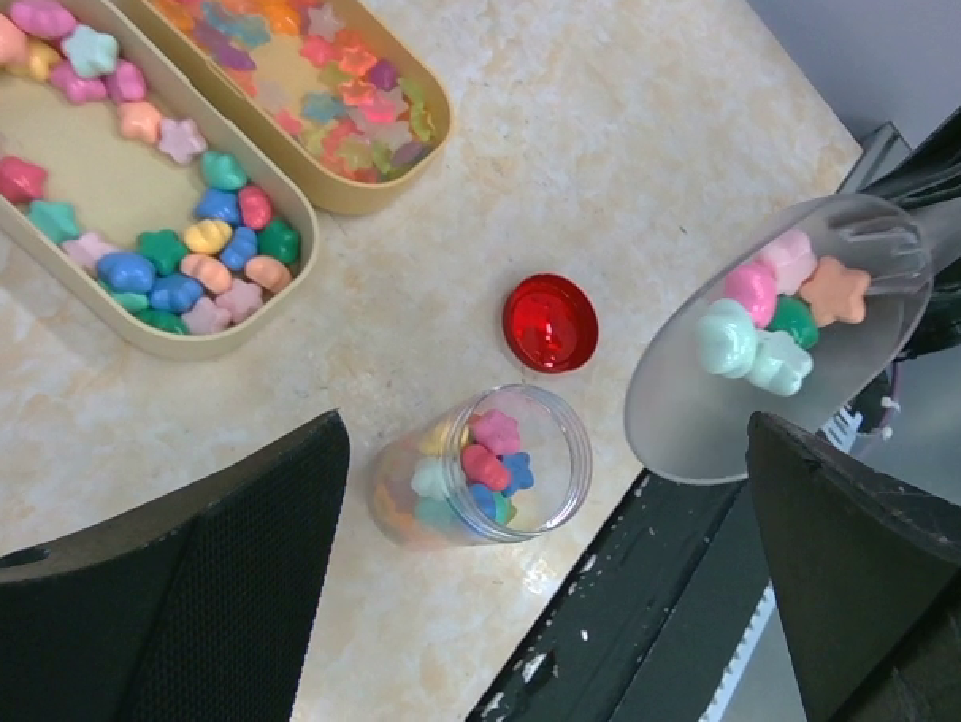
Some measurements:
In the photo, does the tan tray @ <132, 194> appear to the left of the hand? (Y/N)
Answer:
Y
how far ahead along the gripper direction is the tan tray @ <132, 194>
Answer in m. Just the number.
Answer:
0.192
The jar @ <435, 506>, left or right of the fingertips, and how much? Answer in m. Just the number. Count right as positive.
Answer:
-0.048
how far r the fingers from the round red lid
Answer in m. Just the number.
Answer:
0.295
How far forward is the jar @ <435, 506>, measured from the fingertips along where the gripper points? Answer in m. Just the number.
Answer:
0.054
